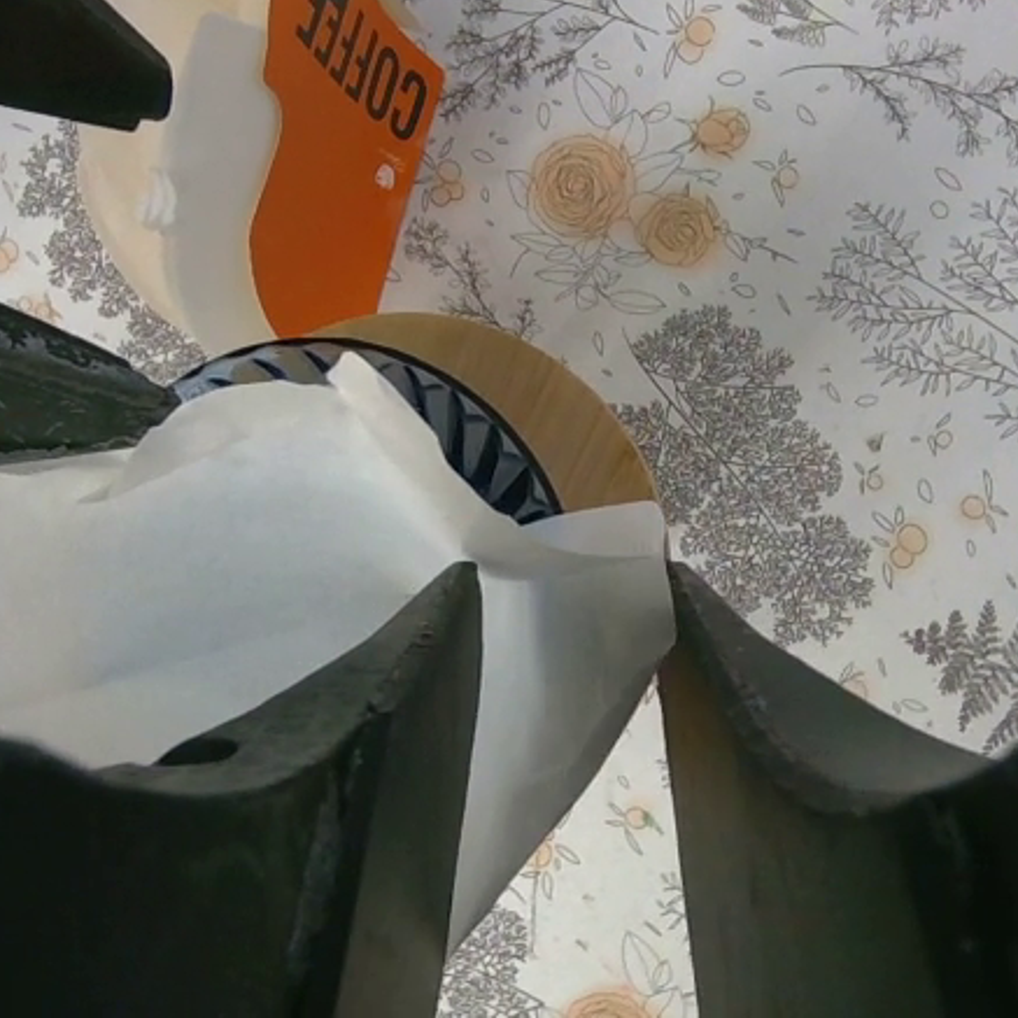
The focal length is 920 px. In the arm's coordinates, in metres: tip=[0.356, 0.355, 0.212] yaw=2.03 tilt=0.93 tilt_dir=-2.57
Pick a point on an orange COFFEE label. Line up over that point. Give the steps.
Orange COFFEE label: at (355, 85)
Where the gripper would land: (562, 587)
Gap right in the image ≈ -0.091 m
Gap up in the image ≈ 0.154 m
Image right, in the arm's axes = (cos(yaw), sin(yaw)) = (cos(2.03), sin(2.03)) = (-0.443, 0.896)
Image up, in the arm's axes = (-sin(yaw), cos(yaw)) = (-0.896, -0.443)
Move = gap right × image right + gap up × image up = -0.091 × (-0.443, 0.896) + 0.154 × (-0.896, -0.443) = (-0.098, -0.150) m
Goal = tip + move = (0.356, 0.355) + (-0.098, -0.150) = (0.258, 0.205) m
Distance to move = √((-0.098)² + (-0.150)²) = 0.179 m
Lined up before the move (within 0.02 m)? 0.179 ≥ 0.02, so no
